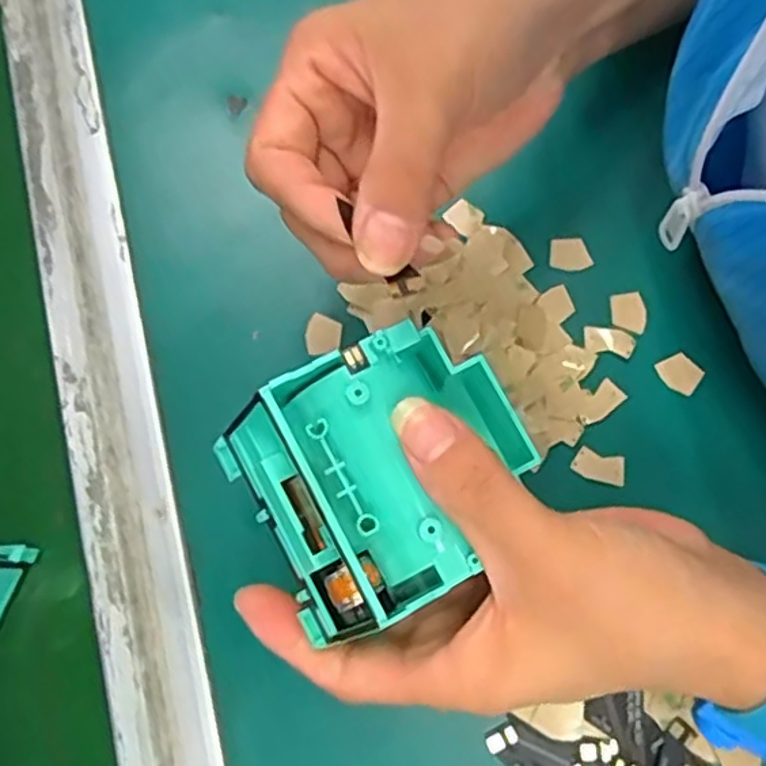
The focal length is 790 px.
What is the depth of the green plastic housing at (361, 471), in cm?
22.9
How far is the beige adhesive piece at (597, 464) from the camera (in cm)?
30.8
